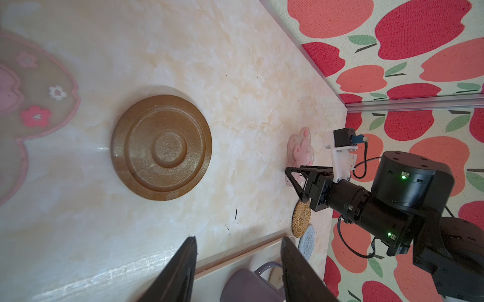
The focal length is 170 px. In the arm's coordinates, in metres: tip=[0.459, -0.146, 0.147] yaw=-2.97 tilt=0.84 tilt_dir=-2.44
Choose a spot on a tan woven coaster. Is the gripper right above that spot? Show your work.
Tan woven coaster: at (301, 215)
Going straight down, the gripper lands at: (156, 190)
Error right in the image ≈ 0.380 m
Error up in the image ≈ -0.155 m
Image right, in the arm's axes = (cos(yaw), sin(yaw)) = (cos(-2.97), sin(-2.97)) = (-0.985, -0.171)
Image up, in the arm's axes = (-sin(yaw), cos(yaw)) = (0.171, -0.985)
Move = error right × image right + error up × image up = 0.380 × (-0.985, -0.171) + (-0.155) × (0.171, -0.985) = (-0.401, 0.088) m
New position = tip + move = (0.459, -0.146) + (-0.401, 0.088) = (0.058, -0.058) m
Distance to move = √((-0.401)² + 0.088²) = 0.411 m
Lined up (within 0.02 m)? 0.411 ≥ 0.02, so no
